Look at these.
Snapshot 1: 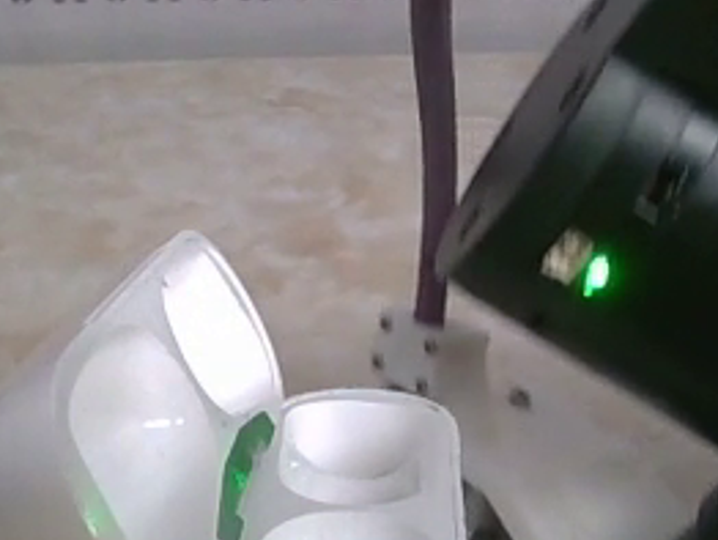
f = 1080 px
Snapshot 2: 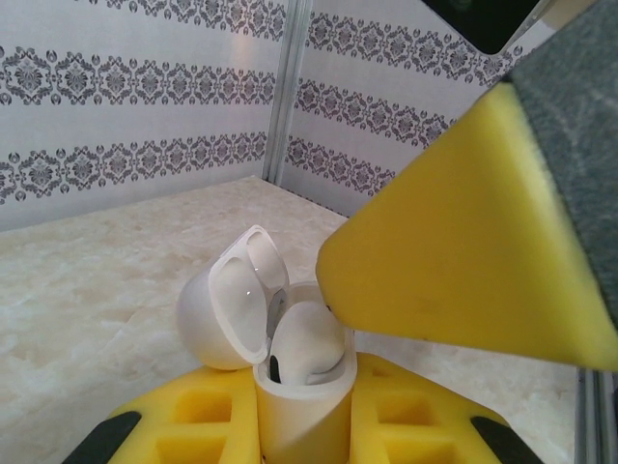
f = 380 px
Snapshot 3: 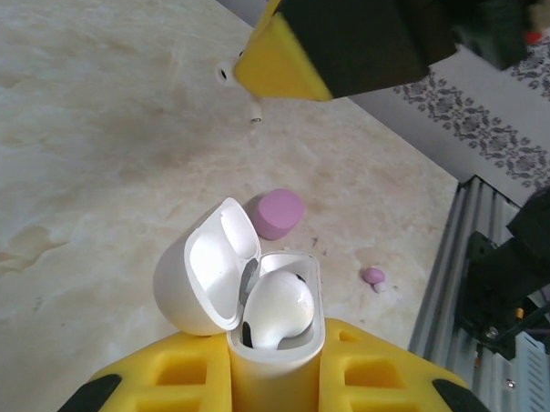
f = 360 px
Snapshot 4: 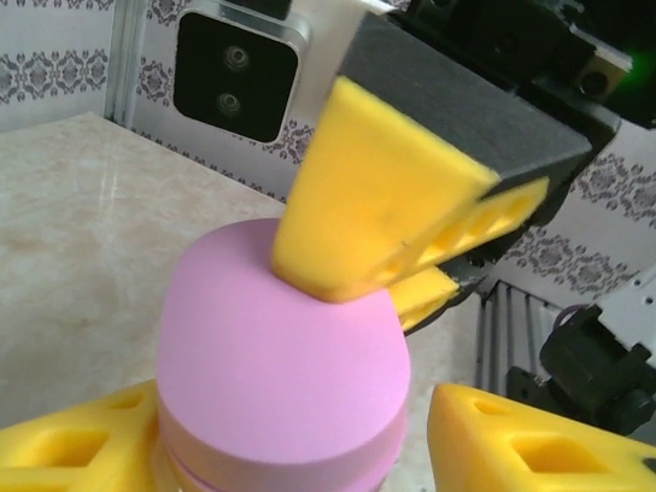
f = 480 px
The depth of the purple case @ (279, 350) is 75 millimetres.
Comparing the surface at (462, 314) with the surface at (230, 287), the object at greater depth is the surface at (462, 314).
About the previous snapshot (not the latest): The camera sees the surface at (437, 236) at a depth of 483 millimetres.
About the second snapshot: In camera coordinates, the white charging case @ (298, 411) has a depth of 69 millimetres.
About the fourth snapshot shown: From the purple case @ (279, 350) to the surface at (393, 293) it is 56 millimetres.
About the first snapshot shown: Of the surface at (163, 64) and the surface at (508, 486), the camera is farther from the surface at (163, 64).
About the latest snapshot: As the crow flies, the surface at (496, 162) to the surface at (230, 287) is 50 millimetres.
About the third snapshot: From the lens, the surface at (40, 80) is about 359 millimetres away.
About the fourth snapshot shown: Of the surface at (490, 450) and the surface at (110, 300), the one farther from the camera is the surface at (110, 300).
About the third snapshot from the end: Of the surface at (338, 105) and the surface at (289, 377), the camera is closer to the surface at (289, 377).
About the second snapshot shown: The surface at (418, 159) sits 50 millimetres from the camera.
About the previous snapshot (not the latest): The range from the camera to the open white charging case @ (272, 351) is 72 millimetres.
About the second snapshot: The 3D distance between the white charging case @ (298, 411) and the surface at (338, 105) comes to 829 millimetres.
